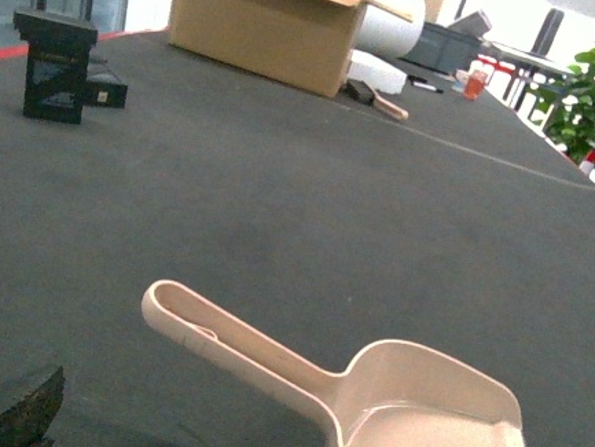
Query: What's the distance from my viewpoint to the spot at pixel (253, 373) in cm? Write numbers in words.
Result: thirty-two centimetres
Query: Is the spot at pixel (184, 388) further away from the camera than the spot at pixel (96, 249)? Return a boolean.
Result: false
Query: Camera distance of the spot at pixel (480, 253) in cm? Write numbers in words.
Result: eighty-two centimetres
